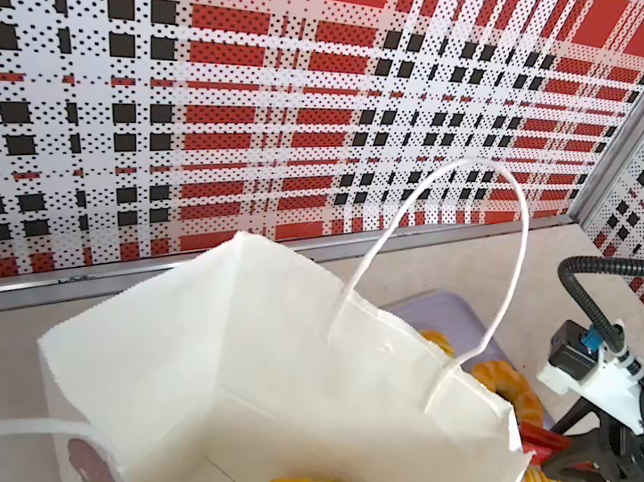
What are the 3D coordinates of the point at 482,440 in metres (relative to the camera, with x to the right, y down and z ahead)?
(0.094, 0.109, 0.284)

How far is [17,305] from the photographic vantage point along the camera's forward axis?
593 mm

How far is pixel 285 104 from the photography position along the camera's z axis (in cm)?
59.6

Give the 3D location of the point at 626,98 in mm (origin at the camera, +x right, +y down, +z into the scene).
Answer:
(512, -229, 760)

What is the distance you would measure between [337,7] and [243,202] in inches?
10.26

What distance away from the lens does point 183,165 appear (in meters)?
0.62

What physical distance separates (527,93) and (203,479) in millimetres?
596

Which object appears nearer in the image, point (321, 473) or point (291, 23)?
point (321, 473)

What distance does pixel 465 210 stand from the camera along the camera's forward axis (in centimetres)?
83.0

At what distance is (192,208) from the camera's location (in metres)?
0.67

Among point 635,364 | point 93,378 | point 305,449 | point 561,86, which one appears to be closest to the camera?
point 93,378

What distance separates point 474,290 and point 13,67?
547 mm

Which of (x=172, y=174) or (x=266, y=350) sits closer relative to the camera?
(x=266, y=350)

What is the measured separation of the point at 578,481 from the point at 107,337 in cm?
37.4

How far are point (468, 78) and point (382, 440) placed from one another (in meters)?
0.47

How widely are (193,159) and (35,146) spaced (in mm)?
135

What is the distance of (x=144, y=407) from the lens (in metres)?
0.36

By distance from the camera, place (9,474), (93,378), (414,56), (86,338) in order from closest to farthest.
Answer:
1. (86,338)
2. (93,378)
3. (9,474)
4. (414,56)

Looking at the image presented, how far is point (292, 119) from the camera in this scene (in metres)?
0.61

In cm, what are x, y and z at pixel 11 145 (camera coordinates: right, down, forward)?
(-26.1, -8.0, 54.2)

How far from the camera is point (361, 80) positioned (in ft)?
1.96

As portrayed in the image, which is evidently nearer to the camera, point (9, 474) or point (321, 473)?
point (321, 473)

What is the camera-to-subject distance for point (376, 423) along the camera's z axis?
0.35 meters
